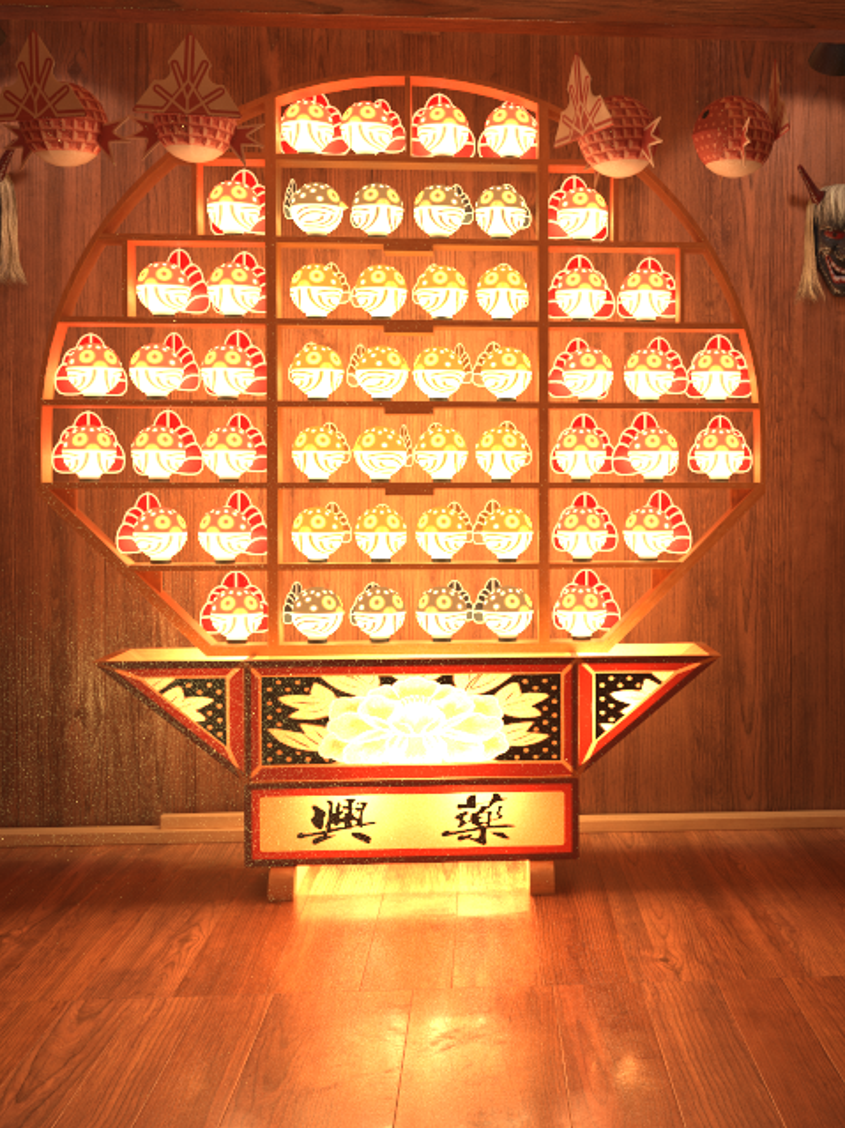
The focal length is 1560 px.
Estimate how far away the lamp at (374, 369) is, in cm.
427.9
